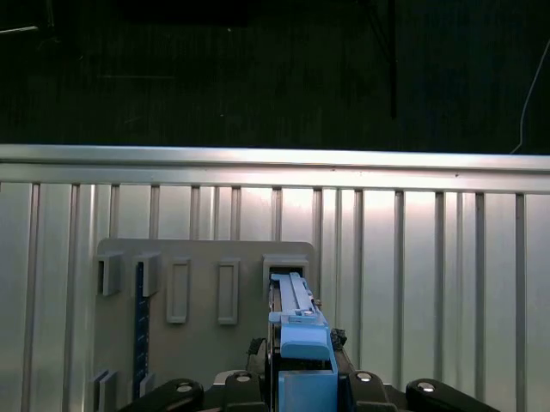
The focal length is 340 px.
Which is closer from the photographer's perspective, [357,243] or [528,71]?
[357,243]

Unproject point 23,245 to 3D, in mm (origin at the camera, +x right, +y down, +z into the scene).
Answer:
(-243, 34, 328)

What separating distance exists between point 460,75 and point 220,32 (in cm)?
84.2

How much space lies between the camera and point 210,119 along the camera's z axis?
1.148 metres

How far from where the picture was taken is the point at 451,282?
32.8 cm

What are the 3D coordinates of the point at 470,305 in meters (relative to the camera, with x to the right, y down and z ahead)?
(0.191, 0.093, 0.328)

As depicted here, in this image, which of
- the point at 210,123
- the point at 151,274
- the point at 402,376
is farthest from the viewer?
the point at 210,123

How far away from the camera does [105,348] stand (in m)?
0.317

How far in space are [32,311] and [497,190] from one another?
46.8 centimetres

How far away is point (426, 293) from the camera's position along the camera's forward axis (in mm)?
328

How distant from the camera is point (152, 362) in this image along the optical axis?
317mm

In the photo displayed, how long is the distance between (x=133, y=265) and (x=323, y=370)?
0.220 m

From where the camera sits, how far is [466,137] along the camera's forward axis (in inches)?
45.66

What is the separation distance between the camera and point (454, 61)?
1.173m

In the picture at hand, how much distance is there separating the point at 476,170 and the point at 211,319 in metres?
0.293

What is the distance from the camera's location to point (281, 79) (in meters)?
1.155

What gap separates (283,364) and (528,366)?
32.3cm

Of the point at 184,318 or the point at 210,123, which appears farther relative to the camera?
the point at 210,123

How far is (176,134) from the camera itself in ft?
3.766

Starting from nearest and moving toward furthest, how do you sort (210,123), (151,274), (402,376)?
(151,274), (402,376), (210,123)

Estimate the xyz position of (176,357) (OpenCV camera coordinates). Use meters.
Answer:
(-0.091, 0.138, 0.318)

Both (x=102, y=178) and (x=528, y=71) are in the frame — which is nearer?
(x=102, y=178)
